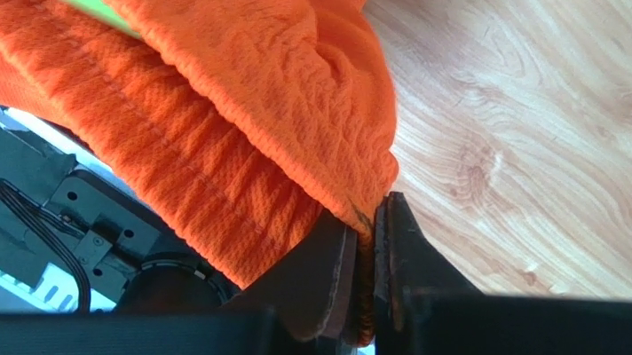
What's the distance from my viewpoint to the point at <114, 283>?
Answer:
391 mm
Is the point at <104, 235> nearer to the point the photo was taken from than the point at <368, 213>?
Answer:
no
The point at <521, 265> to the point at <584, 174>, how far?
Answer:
73 mm
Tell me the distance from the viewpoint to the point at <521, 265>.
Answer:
360 mm
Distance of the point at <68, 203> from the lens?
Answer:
369 mm
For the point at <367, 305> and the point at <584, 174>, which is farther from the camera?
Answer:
the point at <584, 174>
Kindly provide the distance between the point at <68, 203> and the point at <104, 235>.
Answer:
29 mm
